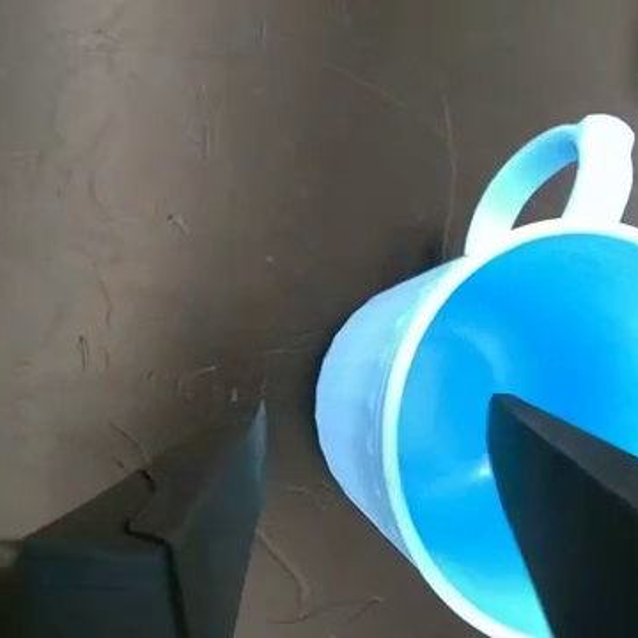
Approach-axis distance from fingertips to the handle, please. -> roughly 45 millimetres
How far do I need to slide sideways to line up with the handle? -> right: 52 millimetres
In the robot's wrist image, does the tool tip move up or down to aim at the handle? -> up
